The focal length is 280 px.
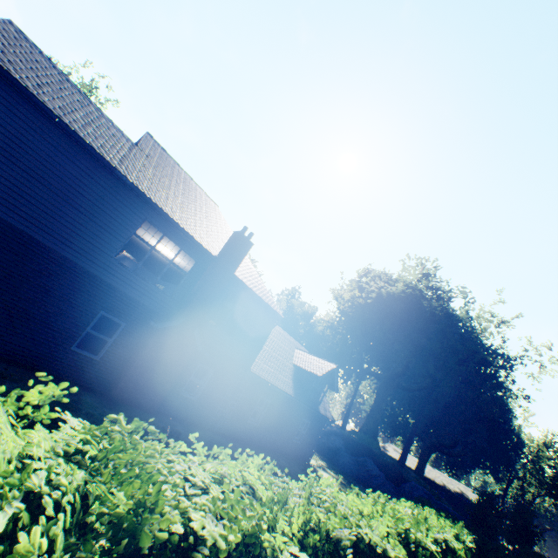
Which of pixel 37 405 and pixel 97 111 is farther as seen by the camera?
pixel 97 111

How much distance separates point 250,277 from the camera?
15.7 m

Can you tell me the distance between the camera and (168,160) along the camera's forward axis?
50.7 ft

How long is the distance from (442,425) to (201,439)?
52.6m

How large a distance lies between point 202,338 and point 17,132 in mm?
9261

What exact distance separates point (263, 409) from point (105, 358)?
983cm

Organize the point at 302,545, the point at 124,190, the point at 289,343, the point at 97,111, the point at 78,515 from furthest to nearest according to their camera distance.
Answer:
the point at 289,343 → the point at 97,111 → the point at 124,190 → the point at 302,545 → the point at 78,515

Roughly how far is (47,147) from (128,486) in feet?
35.0

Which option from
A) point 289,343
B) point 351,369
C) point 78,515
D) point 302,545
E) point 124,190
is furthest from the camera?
point 351,369

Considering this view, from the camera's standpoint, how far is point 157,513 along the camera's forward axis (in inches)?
90.5

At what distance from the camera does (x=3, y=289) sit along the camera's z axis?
8.49m

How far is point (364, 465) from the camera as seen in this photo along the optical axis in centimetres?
2755

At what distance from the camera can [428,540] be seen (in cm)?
750

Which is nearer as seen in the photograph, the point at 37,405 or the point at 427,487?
the point at 37,405

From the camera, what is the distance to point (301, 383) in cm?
2055

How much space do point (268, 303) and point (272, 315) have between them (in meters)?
0.93

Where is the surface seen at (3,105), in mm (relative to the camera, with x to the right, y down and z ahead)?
(-7934, -4992, 8047)

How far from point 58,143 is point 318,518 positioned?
1207 centimetres

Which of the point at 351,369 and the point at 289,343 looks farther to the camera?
the point at 351,369

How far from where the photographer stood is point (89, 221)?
32.0 ft

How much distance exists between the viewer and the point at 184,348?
12.1 metres

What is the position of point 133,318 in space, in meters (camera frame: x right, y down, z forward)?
(-5.80, 1.58, 11.14)

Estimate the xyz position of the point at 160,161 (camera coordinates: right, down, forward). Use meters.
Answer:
(-6.04, -6.00, 14.27)
